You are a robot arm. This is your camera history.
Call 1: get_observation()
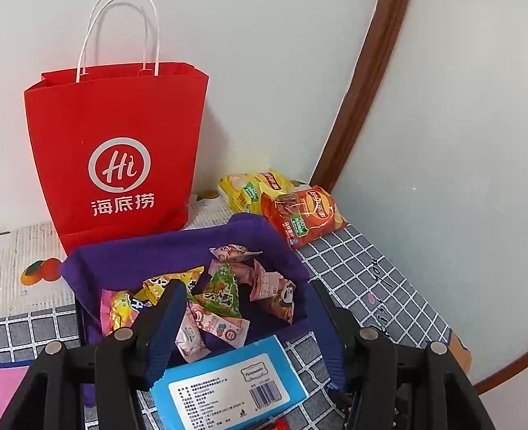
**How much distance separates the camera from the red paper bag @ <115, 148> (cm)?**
26.1 cm

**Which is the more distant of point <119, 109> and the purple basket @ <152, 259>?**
the purple basket @ <152, 259>

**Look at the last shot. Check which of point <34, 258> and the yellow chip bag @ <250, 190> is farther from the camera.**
the yellow chip bag @ <250, 190>

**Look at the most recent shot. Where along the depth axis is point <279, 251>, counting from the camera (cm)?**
42.4 cm

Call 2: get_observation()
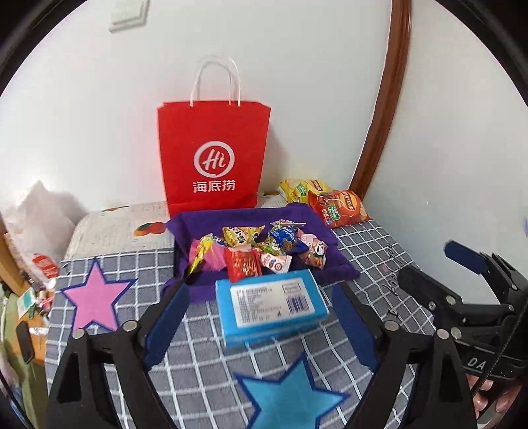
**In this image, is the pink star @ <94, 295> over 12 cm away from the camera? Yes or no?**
yes

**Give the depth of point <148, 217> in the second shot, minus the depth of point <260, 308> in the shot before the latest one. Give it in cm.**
10.8 cm

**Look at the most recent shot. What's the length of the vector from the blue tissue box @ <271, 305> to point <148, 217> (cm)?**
38.5 cm

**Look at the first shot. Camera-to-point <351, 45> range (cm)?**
49.8 cm

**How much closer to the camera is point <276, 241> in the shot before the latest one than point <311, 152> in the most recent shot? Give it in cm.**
17.9 cm

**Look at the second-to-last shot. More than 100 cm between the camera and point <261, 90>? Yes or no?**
no

